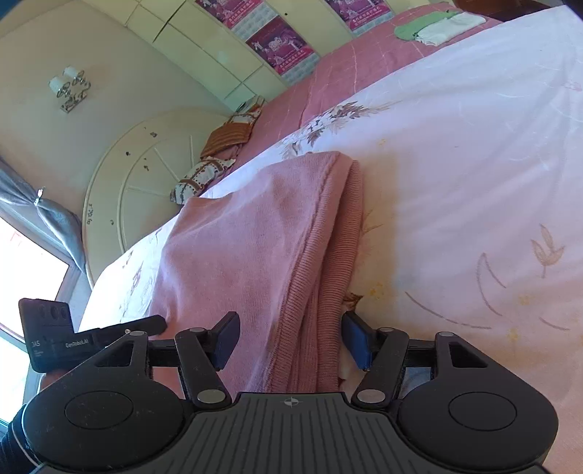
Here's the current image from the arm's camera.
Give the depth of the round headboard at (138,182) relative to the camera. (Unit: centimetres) 141.7 cm
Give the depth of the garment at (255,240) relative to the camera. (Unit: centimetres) 17.7 cm
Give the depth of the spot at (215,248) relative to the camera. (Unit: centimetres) 20.3 cm
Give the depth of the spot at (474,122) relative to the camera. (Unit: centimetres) 14.2 cm
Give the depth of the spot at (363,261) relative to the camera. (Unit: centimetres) 16.3 cm
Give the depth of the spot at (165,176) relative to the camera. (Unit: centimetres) 157.6 cm
